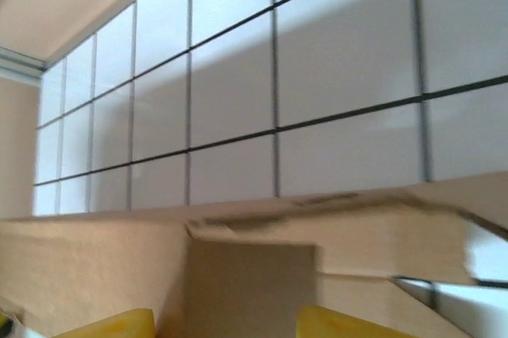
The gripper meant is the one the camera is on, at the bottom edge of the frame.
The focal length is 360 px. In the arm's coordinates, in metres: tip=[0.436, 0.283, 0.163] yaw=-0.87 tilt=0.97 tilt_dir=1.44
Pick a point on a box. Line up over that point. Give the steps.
Box: pixel (223, 272)
Going straight down, the gripper lands at: (226, 327)
Gap right in the picture ~ 0.002 m
Gap up in the picture ~ 0.014 m
Picture right, in the arm's axes = (cos(yaw), sin(yaw)) = (cos(-0.87), sin(-0.87)) = (0.645, -0.764)
Picture up, in the arm's axes = (-sin(yaw), cos(yaw)) = (0.764, 0.645)
Move = gap right * picture right + gap up * picture up = 0.002 * (0.645, -0.764) + 0.014 * (0.764, 0.645) = (0.012, 0.008) m
New position = tip + move = (0.436, 0.283) + (0.012, 0.008) = (0.448, 0.291) m
Length of the move = sqrt(0.012**2 + 0.008**2) = 0.014 m
Lined up before moving (within 0.02 m)? 0.014 < 0.02, so yes
